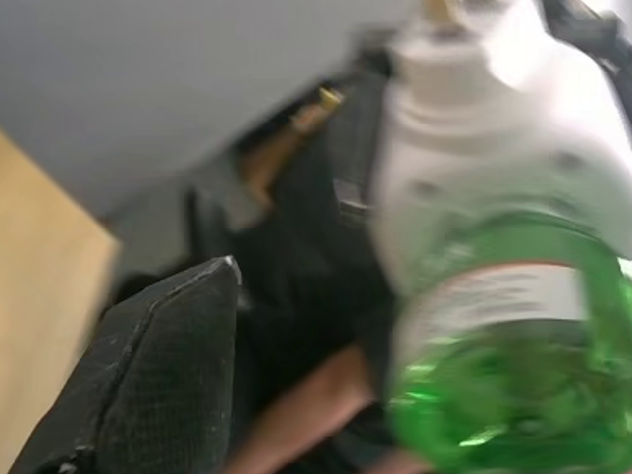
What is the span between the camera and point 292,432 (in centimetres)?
91.0

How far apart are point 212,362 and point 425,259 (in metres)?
0.046

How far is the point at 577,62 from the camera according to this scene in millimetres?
123

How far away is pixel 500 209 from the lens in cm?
11.4

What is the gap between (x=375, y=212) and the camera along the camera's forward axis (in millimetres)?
130

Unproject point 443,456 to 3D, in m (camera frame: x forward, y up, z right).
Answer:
(0.110, -0.038, 0.022)

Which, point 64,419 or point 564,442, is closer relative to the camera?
point 64,419

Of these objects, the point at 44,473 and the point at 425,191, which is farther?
the point at 425,191

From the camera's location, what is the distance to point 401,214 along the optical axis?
4.87 inches

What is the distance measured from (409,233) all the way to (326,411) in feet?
2.648

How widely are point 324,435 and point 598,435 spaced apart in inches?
33.30

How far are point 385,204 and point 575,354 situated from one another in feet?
0.155

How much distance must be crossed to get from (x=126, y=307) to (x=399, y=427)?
51 mm

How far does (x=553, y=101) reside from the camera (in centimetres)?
11.2

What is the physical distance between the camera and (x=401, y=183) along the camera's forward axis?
0.121 m

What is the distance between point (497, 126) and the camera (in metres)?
0.111

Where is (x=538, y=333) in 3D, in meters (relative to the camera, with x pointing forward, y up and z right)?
(0.094, -0.015, 0.033)

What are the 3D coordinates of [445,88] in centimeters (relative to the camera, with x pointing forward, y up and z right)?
(11.5, 2.7, 2.4)

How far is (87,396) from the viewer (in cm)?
7.3
